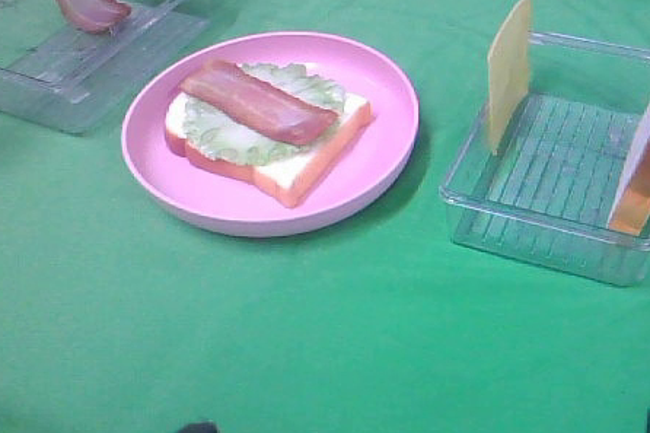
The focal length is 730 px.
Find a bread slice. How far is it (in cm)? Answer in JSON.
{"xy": [287, 178], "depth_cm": 48.6}
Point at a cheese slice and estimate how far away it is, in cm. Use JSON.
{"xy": [507, 54], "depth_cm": 50.8}
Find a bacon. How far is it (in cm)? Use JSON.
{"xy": [255, 104], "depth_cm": 51.4}
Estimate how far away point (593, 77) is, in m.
0.592
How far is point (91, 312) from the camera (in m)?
0.445
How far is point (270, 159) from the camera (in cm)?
49.5
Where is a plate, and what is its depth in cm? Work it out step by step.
Location: (216, 203)
Edge pixels: (121, 134), (416, 134)
Size in the image = 416 - 121 = 295 px
True size ≈ 20.4 cm
Distance = focal length * true size / size in the image = 730 * 20.4 / 295 = 50.5 cm
